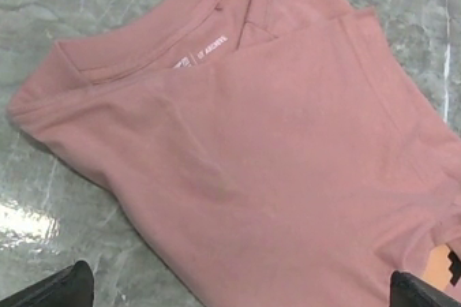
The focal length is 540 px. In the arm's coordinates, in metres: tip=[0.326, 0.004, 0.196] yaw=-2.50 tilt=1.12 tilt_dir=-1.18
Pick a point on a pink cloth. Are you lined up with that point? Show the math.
Pink cloth: at (251, 119)
Spot straight below the gripper: (110, 296)
Error right in the picture ≈ 0.086 m
Error up in the picture ≈ 0.122 m
Picture right, in the arm's axes = (cos(yaw), sin(yaw)) = (cos(-2.50), sin(-2.50)) = (-0.801, -0.598)
Picture up, in the arm's axes = (-sin(yaw), cos(yaw)) = (0.598, -0.801)
Move = error right × picture right + error up × picture up = 0.086 × (-0.801, -0.598) + 0.122 × (0.598, -0.801) = (0.004, -0.149) m
Target = tip + move = (0.326, 0.004) + (0.004, -0.149) = (0.330, -0.145) m
Distance to move = √(0.004² + (-0.149)²) = 0.149 m
Lined up (within 0.02 m)? 0.149 ≥ 0.02, so no
